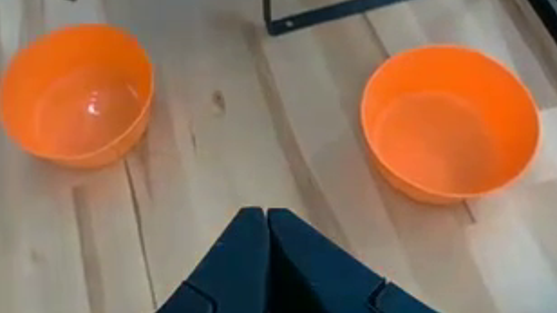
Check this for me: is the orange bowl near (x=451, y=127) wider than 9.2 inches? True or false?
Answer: false
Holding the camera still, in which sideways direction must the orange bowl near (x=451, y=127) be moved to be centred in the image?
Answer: left
